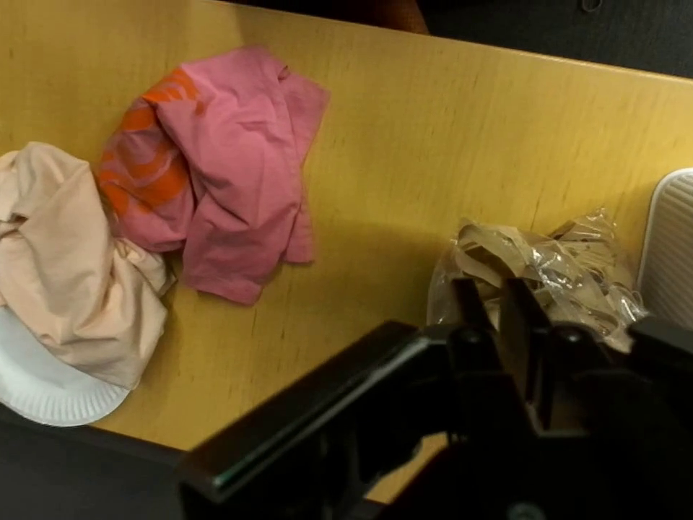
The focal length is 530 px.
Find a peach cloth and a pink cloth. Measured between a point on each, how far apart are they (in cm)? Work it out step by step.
Peach cloth: at (79, 282), depth ≈ 45.3 cm
Pink cloth: at (207, 146), depth ≈ 42.2 cm
Difference across the image ≈ 16.3 cm
Depth difference = 45.3 − 42.2 = 3.1 cm
Straight-line distance = √(difference across the image² + depth difference²) = √(16.3² + 3.1²) = 16.6 cm
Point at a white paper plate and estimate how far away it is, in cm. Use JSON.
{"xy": [46, 391], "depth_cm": 57.3}
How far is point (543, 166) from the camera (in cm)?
44.4
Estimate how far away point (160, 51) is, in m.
0.47
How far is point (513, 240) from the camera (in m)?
0.31
